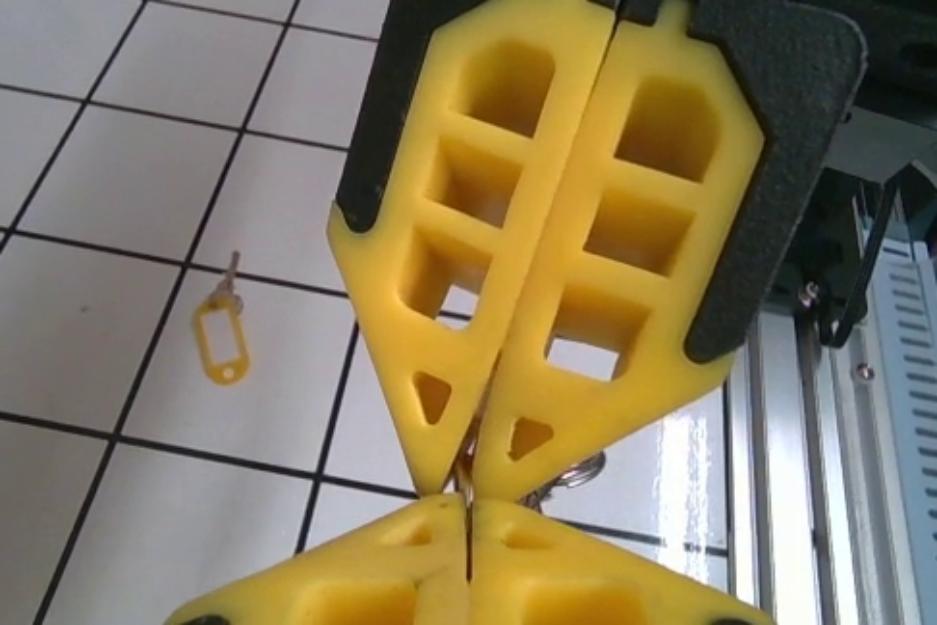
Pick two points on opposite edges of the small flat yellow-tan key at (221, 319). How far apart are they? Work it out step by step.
Actual size ≈ 2.5 cm
Edge pixels: (193, 323), (241, 317)
Size in pixels = √((241 − 193)² + (323 − 317)²) = 48 px
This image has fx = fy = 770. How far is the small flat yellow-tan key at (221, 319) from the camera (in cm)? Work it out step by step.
Distance = focal length × actual size / size in pixels = 770 × 2.5 / 48 = 40.1 cm
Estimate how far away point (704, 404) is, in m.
0.403
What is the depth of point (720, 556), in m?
0.361
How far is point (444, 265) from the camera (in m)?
0.103
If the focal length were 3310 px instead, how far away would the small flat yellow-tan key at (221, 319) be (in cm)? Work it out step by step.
Distance = focal length × actual size / size in pixels = 3310 × 2.5 / 48 = 172.4 cm
